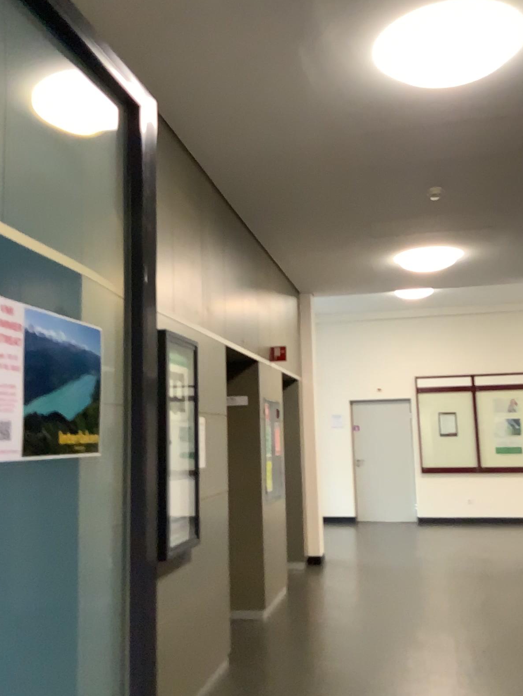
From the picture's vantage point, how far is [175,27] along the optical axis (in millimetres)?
2857

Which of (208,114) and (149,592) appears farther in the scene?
(208,114)

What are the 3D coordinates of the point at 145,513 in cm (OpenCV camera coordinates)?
(-29, 41, 175)

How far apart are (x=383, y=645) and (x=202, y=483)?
169 centimetres

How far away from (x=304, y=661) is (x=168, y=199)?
2.92 metres

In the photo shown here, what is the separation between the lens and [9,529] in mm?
1274

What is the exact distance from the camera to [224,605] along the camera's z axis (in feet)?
15.0

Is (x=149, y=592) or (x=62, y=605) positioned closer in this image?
(x=62, y=605)

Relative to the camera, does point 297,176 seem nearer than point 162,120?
No

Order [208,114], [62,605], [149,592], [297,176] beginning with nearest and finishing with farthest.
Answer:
[62,605]
[149,592]
[208,114]
[297,176]

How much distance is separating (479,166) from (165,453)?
2.70 m

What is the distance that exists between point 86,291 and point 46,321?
27 centimetres

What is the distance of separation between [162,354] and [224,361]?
1580 millimetres

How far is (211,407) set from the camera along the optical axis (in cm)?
444

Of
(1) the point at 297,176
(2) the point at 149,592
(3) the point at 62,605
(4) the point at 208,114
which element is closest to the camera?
(3) the point at 62,605

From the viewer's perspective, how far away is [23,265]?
4.46 feet

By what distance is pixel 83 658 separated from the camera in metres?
1.50

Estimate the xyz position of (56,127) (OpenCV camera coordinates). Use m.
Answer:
(-0.72, -0.78, 2.47)

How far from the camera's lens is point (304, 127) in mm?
3755

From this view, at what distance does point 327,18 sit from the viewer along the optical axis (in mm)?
2810

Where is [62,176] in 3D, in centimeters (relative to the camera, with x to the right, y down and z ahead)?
(-45, -39, 158)

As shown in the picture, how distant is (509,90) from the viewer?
11.2ft

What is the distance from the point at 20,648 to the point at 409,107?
3117 mm
